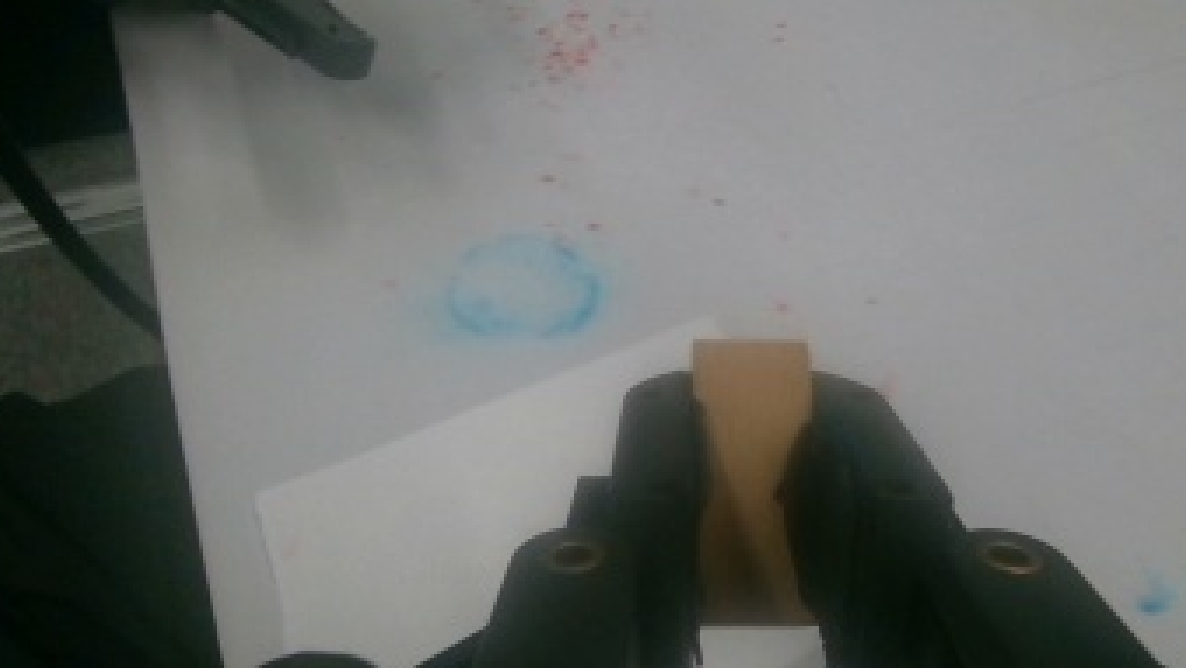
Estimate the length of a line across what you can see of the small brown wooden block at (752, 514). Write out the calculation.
True size ~ 3.6 cm
Edge pixels: (752, 344), (752, 624)
Apparent size = 624 - 344 = 280 px
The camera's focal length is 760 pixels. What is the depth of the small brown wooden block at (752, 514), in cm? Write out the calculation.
Depth = focal length * true size / apparent size = 760 * 3.6 / 280 = 9.8 cm
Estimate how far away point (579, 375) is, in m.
0.232
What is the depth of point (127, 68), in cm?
28.9
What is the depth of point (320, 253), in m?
0.249
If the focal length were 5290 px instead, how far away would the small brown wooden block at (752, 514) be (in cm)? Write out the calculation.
Depth = focal length * true size / apparent size = 5290 * 3.6 / 280 = 68.0 cm
